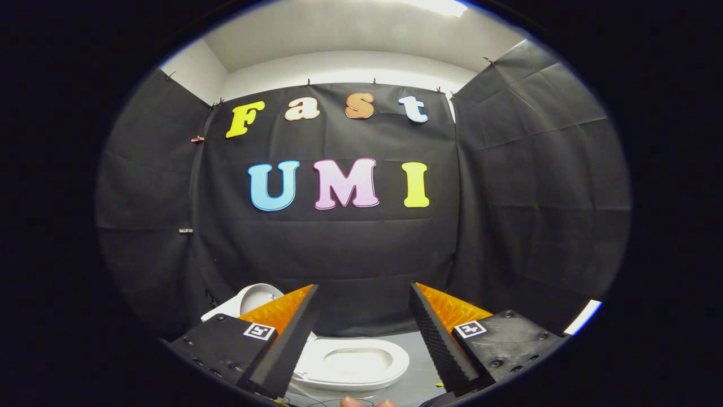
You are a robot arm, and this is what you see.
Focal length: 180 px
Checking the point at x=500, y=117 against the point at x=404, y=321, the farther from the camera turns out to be the point at x=404, y=321.
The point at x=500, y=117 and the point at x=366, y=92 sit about 88 centimetres from each other.
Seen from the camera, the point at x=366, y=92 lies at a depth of 101 centimetres.
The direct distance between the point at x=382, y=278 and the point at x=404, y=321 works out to 53 centimetres.
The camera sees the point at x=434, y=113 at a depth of 107 centimetres.
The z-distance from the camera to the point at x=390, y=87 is 103 centimetres.
